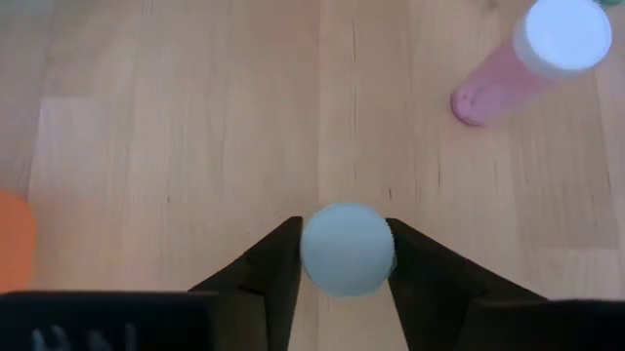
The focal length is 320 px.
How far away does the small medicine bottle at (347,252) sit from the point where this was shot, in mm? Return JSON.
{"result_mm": 83}
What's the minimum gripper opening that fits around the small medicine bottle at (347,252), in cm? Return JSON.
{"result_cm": 2.5}
